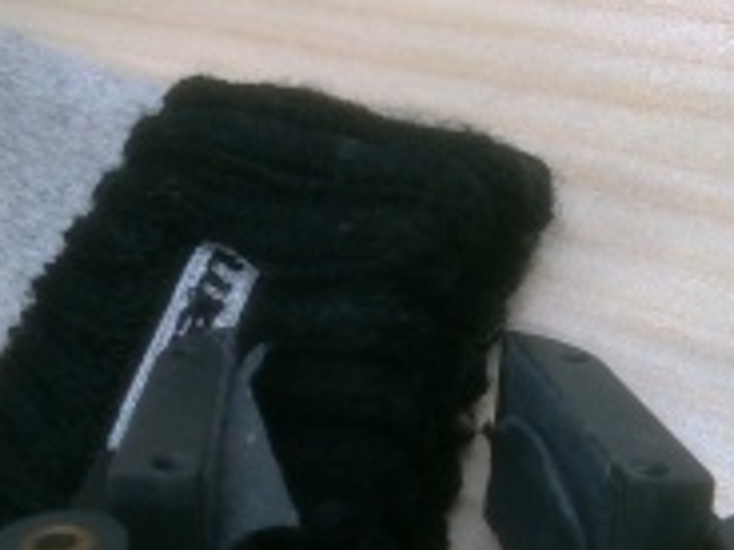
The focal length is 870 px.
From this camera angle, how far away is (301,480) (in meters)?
0.092

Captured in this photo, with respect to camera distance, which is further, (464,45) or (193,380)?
(464,45)

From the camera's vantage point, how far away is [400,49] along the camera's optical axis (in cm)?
16.0

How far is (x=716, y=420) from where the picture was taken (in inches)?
4.94

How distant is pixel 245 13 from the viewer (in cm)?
17.0

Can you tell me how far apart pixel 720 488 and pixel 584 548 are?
0.054 metres

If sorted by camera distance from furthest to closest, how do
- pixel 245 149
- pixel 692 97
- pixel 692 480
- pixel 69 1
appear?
pixel 69 1 → pixel 692 97 → pixel 245 149 → pixel 692 480

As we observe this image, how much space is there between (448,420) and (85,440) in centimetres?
4.5

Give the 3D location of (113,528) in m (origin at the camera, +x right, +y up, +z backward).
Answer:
(-0.020, -0.020, -0.064)

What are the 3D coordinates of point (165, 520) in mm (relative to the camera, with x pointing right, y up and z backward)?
(-16, -19, -66)

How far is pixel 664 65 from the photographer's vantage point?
0.150 metres

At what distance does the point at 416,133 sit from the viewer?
0.373ft

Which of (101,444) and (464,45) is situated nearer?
(101,444)

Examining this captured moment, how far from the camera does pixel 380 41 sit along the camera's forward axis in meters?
0.162

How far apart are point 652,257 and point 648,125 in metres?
0.023

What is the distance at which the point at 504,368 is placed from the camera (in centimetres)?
9.9

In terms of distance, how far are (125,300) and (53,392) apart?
0.015 m
